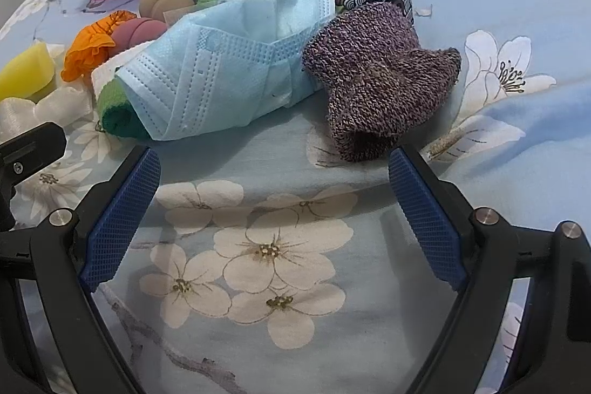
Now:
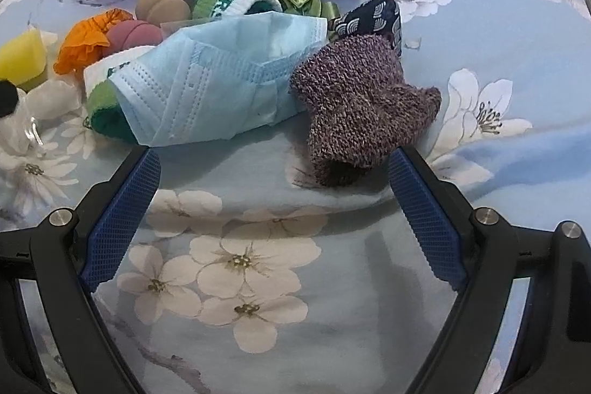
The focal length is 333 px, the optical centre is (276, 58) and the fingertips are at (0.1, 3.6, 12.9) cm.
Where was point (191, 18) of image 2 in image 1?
[195, 5]
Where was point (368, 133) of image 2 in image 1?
[390, 99]
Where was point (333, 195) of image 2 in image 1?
[360, 170]
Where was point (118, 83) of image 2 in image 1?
[125, 77]
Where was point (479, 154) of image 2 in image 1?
[507, 113]
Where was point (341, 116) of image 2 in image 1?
[359, 86]
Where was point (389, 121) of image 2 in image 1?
[410, 85]
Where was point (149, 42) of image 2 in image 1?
[154, 37]
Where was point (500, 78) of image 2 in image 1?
[517, 36]
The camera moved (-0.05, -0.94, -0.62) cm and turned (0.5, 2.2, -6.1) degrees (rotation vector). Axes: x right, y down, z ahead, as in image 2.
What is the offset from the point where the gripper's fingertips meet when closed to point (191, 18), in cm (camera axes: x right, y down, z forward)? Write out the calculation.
Same point in image 1: (195, 5)
Lens distortion: too large to triangulate
Depth: about 23.9 cm
Right of the camera: about -6.3 cm
Down from the camera: about -3.0 cm
Offset = (right, down, depth) - fingertips = (-6.3, -3.0, 23.9) - (0.1, 3.6, 12.9) = (-6.4, -6.6, 11.0) cm
Between the fingers? no
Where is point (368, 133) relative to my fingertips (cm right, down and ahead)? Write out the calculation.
Same point in image 1: (390, 99)
Lens distortion: small
Corrected for the turn = (390, 99) rotated by (-0.5, -2.2, 6.1) degrees = (371, 113)
Parallax in y = 113 - 133 = -20 px
Pixels from centre = 113 - 58 = 55 px
Depth = (focal length * move down - pixels from centre * move ahead) / parallax = (333 * (-0.94) - 55 * (-0.62)) / (-20) = (-313.02 - (-34.1)) / (-20) = -278.92 / (-20) = 13.9 cm
Right of the camera: about 4.0 cm
Down from the camera: about 3.3 cm
Offset = (right, down, depth) - fingertips = (4.0, 3.3, 13.9) - (0.1, 3.6, 12.9) = (3.9, -0.3, 1.0) cm
Between the fingers? maybe
